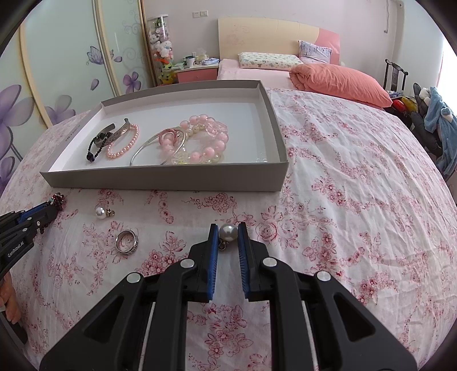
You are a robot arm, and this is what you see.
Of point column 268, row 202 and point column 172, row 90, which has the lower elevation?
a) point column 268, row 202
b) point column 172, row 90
a
